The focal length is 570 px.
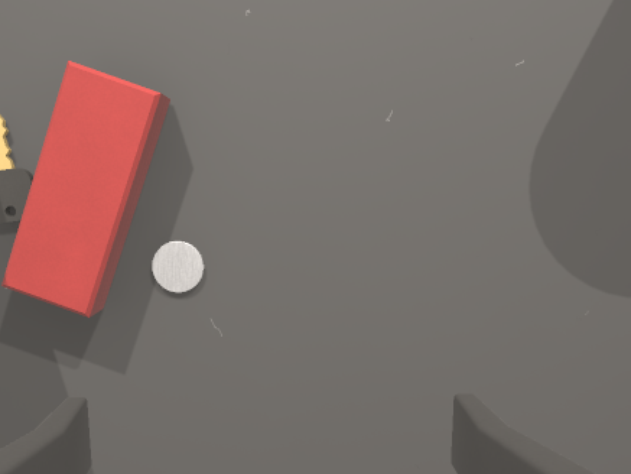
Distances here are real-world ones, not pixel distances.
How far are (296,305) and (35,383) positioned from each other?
0.337 feet

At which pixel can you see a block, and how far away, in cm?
(85, 190), 18.2 cm

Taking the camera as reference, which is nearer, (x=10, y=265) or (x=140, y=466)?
(x=10, y=265)

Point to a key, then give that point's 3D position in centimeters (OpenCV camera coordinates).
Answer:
(3,178), at (-11.0, -2.1, 19.5)

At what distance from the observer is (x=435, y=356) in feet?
0.690

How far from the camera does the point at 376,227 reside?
20.5 centimetres

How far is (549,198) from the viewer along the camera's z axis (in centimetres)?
20.6

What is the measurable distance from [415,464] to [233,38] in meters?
0.166

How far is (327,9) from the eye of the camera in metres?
0.197

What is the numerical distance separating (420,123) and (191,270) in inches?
3.74

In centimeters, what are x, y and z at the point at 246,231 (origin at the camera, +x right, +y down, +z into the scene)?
(-2.5, -0.2, 20.3)

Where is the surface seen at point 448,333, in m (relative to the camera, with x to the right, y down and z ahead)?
(0.047, 0.034, 0.210)

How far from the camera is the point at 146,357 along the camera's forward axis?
206 millimetres

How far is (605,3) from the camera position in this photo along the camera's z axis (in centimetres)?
20.0

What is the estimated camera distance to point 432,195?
0.204m

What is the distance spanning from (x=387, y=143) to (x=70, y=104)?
0.350 ft

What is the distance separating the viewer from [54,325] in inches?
8.03

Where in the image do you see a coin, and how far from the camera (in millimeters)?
[178,266], 201 millimeters
